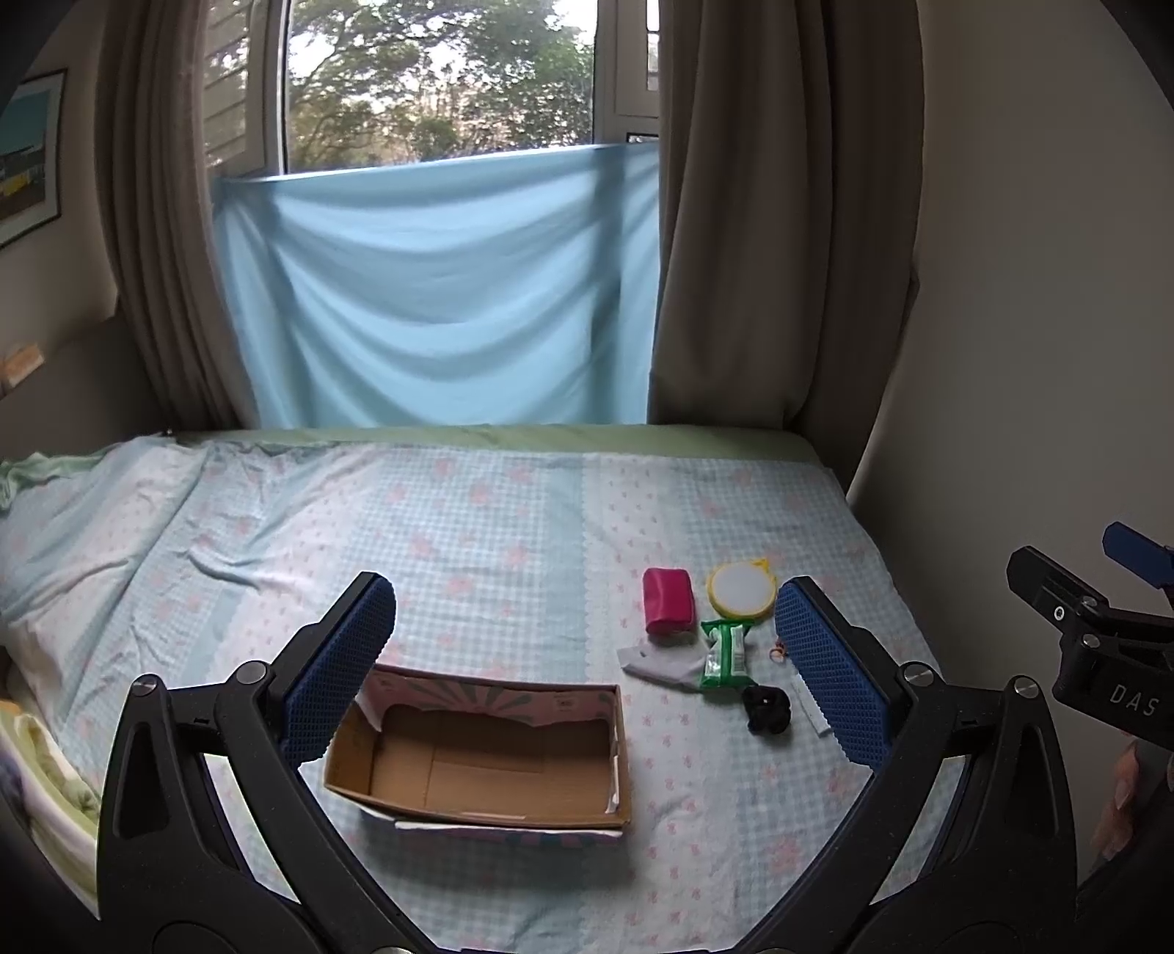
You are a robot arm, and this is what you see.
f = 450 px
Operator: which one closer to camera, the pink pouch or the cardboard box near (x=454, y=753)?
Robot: the cardboard box
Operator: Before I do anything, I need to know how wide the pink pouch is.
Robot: 7.2 cm
